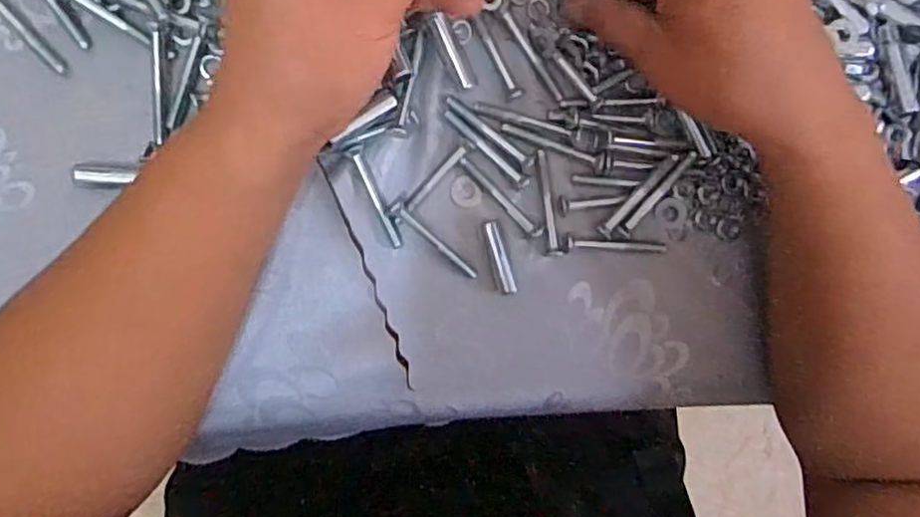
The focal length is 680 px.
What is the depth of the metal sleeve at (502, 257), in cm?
35.4
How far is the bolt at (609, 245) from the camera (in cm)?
36.1
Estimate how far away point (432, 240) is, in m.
0.344
